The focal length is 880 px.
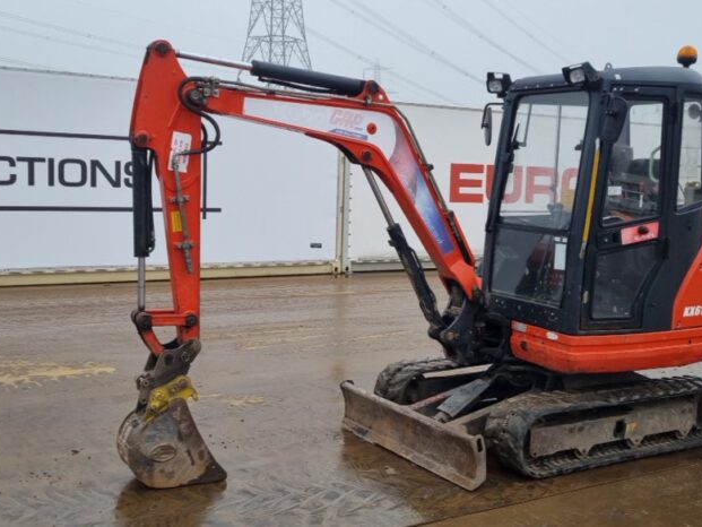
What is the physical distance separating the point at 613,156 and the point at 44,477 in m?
3.82

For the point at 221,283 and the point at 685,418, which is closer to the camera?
the point at 685,418

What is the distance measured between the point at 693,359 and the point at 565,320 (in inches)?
43.5

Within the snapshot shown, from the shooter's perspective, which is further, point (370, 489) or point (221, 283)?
point (221, 283)

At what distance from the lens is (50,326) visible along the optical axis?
9628 mm

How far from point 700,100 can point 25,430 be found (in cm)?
491

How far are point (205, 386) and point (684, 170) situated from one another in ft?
13.3

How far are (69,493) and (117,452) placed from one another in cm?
70

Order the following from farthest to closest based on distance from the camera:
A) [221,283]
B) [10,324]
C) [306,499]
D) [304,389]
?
[221,283], [10,324], [304,389], [306,499]

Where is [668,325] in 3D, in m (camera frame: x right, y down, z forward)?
(2.04, 0.40, 5.58)

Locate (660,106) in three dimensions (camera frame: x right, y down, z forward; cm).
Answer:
(191, -97, 537)

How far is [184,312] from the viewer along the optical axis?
496cm

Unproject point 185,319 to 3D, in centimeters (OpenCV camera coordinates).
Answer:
(-92, 31, 495)

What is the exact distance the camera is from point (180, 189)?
4.90 m

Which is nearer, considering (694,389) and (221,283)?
(694,389)

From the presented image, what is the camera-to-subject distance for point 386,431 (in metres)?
5.66

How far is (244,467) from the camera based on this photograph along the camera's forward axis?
533 cm

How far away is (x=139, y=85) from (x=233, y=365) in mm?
3751

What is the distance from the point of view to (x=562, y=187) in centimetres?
544

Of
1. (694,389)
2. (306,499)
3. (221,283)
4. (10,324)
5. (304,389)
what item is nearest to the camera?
(306,499)

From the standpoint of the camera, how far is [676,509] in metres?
4.87

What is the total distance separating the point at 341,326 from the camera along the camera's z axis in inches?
395

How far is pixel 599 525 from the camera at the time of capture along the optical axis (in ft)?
15.2
